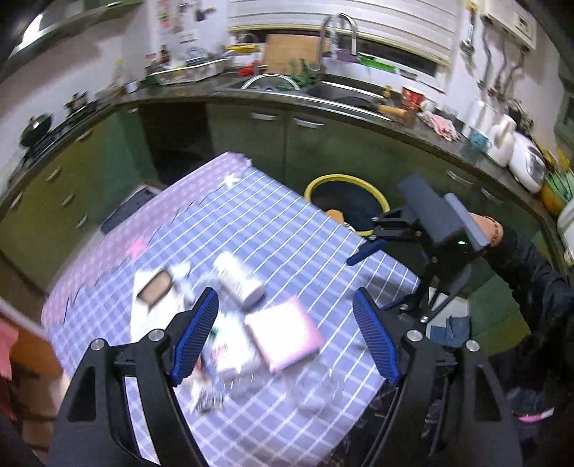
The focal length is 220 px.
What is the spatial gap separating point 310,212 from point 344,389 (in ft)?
1.108

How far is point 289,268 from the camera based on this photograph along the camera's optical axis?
0.371 m

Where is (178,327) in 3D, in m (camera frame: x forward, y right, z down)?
(0.081, -0.045, 0.039)

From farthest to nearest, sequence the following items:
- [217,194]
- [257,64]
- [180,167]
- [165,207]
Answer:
[180,167] → [257,64] → [217,194] → [165,207]

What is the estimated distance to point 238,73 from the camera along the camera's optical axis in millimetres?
1109

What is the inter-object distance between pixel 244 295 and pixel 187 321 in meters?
0.217

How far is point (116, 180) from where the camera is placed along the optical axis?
1283mm

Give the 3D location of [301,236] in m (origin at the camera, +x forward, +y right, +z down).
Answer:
(0.417, 0.031, 0.003)

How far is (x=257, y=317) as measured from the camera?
258 mm

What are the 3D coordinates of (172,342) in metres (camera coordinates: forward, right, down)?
(0.072, -0.045, 0.043)

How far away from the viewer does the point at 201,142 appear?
3.392 ft

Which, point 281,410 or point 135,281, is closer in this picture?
point 281,410

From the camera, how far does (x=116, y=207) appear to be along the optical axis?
54.09 inches

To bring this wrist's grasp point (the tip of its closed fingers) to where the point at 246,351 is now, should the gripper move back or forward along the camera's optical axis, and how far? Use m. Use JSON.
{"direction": "forward", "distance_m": 0.097}

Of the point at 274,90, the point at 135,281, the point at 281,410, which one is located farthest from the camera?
the point at 274,90

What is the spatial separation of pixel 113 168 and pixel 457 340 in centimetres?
253.3

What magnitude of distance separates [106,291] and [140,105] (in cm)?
122.4

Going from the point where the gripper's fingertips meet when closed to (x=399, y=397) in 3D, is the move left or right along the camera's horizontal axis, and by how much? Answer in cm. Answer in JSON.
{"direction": "right", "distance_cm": 3.5}

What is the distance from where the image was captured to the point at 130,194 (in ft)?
4.852

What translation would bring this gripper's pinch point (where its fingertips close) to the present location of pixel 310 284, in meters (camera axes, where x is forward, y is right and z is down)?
(0.223, 0.042, 0.047)

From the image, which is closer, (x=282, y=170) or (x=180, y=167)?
(x=282, y=170)

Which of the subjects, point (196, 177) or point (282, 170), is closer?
point (196, 177)

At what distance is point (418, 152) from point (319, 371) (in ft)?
2.444

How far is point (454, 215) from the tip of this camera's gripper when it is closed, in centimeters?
15.5

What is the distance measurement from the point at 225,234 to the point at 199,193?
137 mm

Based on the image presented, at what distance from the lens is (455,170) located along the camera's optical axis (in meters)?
0.603

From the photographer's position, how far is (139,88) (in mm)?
1165
